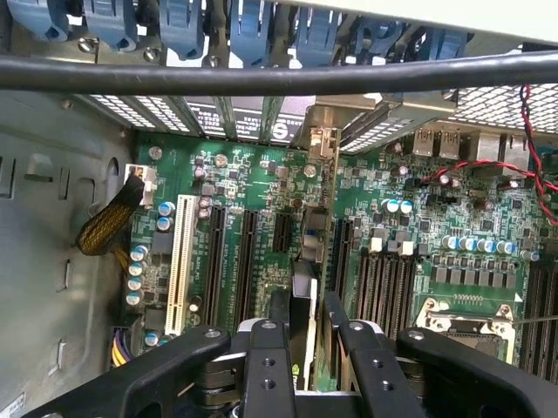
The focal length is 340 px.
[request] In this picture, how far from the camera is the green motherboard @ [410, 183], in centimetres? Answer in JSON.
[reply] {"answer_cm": 23.1}
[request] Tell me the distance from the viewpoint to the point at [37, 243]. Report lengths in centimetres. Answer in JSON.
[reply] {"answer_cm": 13.6}
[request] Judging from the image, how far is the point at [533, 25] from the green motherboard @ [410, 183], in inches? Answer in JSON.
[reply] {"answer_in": 6.2}
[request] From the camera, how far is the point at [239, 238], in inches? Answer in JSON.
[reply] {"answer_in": 8.8}
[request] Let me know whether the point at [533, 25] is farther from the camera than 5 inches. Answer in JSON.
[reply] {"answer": false}
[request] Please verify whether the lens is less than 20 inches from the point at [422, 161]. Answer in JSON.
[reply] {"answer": true}
